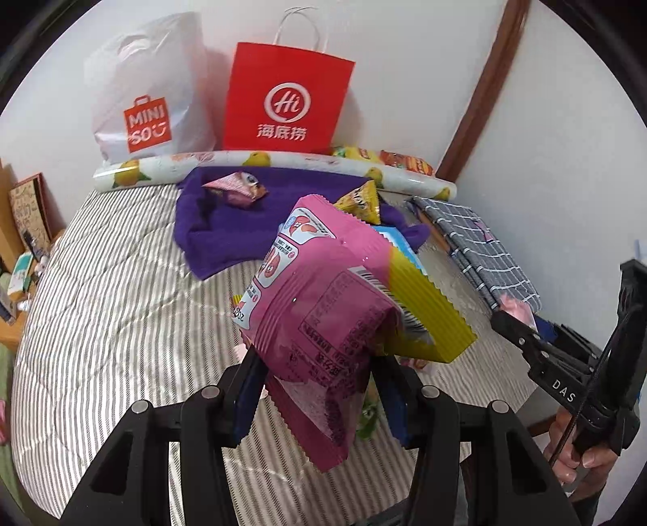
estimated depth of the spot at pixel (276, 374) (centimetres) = 8.8
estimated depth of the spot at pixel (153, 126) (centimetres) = 29.9
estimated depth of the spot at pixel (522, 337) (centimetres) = 13.8
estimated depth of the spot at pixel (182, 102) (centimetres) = 28.9
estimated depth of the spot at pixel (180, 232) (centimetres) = 24.5
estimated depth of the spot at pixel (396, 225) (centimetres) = 39.0
